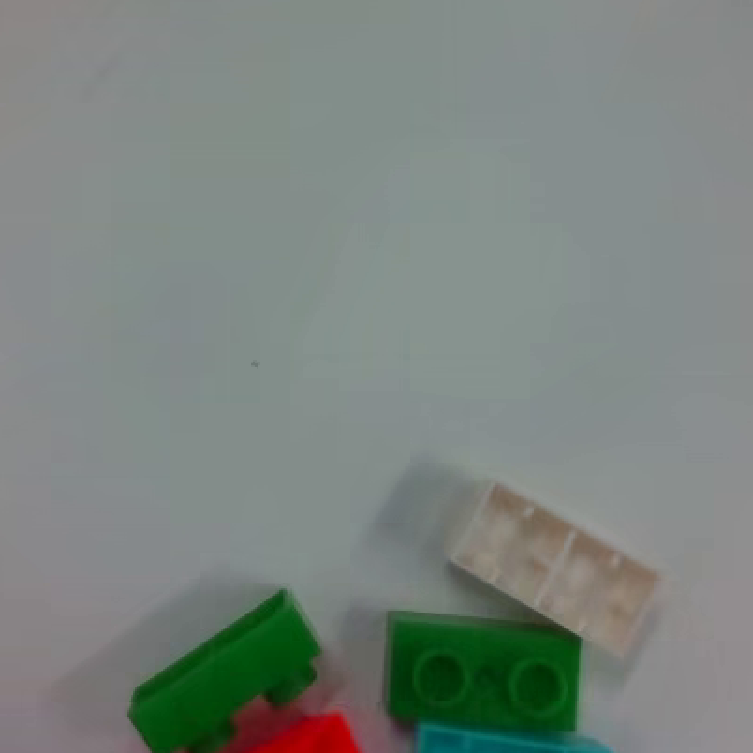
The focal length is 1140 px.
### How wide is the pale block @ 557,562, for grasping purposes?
15 mm

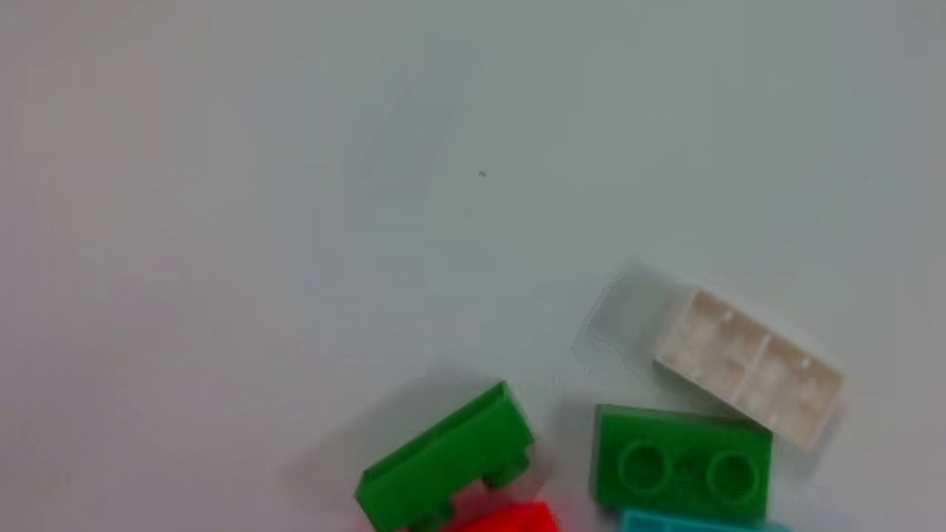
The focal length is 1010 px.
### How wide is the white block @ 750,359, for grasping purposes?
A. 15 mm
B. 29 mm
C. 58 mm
A

